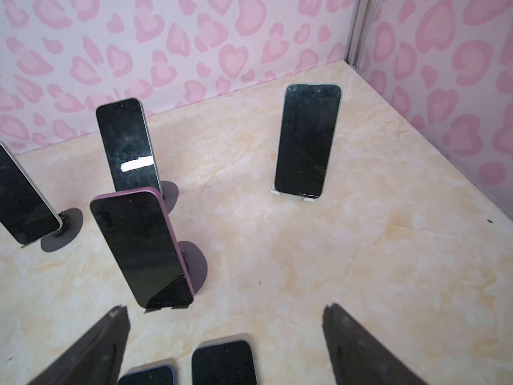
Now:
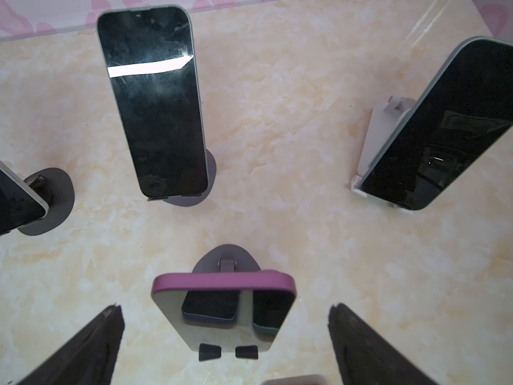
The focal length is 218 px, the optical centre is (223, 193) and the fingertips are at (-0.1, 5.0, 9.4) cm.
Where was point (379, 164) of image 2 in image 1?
[276, 168]
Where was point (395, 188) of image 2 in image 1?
[292, 183]
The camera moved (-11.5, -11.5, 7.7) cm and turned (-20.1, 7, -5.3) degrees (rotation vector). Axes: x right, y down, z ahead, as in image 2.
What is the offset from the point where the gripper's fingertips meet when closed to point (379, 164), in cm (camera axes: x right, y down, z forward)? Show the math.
In image 1: (276, 168)
Lens distortion: small
Corrected for the turn = (276, 168) rotated by (20.1, -7, 5.3) degrees = (258, 90)
Parallax in x = 258 - 379 = -121 px
Pixels from centre = 258 - 223 = 35 px
Depth = (focal length · move right - pixels from centre · move ahead) / parallax = (218 · (-11.5) - 35 · 7.7) / (-121) = (-2507 - 269.5) / (-121) = -2776.5 / (-121) = 22.9 cm
Right of the camera ≈ 16.3 cm
Down from the camera ≈ -2.8 cm
Offset = (right, down, depth) - fingertips = (16.3, -2.8, 22.9) - (-0.1, 5.0, 9.4) = (16.4, -7.8, 13.5) cm
Between the fingers? no
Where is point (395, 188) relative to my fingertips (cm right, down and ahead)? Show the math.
In image 1: (292, 183)
Lens distortion: small
Corrected for the turn = (292, 183) rotated by (20.1, -7, 5.3) degrees = (272, 109)
Parallax in x = 272 - 395 = -123 px
Pixels from centre = 272 - 223 = 49 px
Depth = (focal length · move right - pixels from centre · move ahead) / parallax = (218 · (-11.5) - 49 · 7.7) / (-123) = (-2507 - 377.3) / (-123) = -2884.3 / (-123) = 23.4 cm
Right of the camera = (x - centre x) · depth / focal length = (395 - 223) · 23.4 / 218 = 18.5 cm
Down from the camera = (y - centre y) · depth / focal length = (188 - 193) · 23.4 / 218 = -0.5 cm
Offset = (right, down, depth) - fingertips = (18.5, -0.5, 23.4) - (-0.1, 5.0, 9.4) = (18.6, -5.5, 14.0) cm
Between the fingers? no
